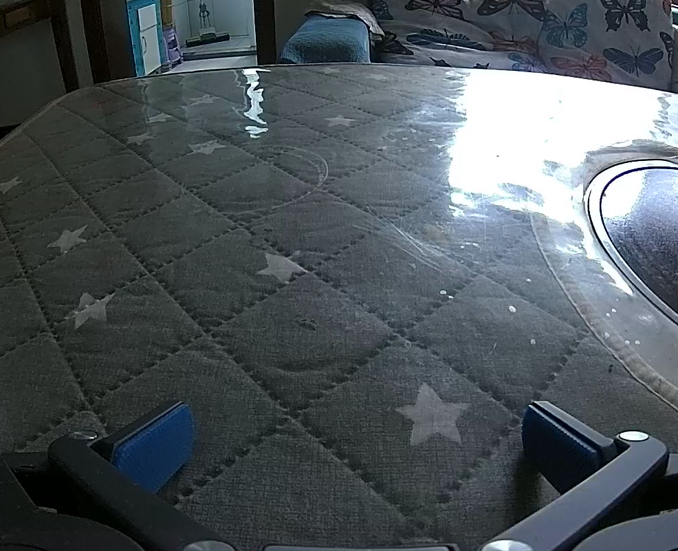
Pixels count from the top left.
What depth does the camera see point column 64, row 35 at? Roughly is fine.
73 in.
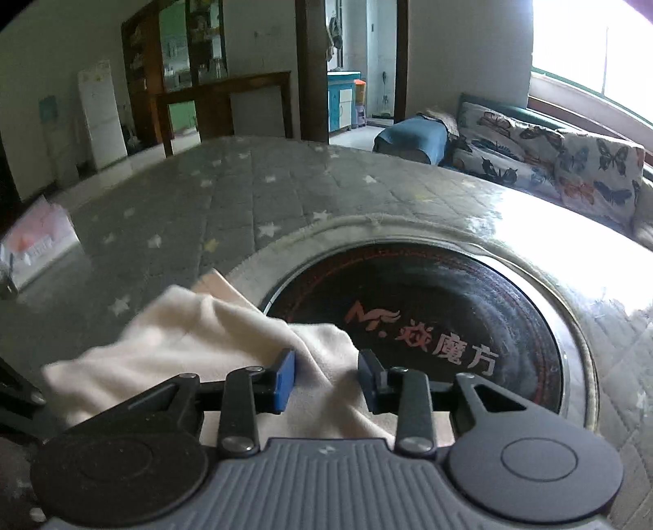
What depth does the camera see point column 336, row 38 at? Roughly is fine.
108 in.
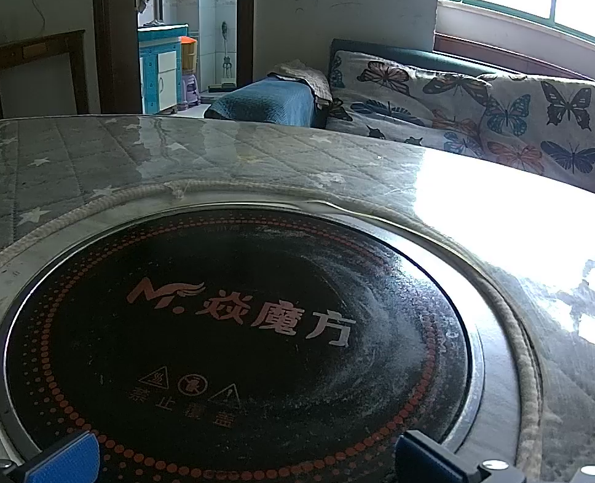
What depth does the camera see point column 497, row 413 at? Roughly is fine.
7 in.
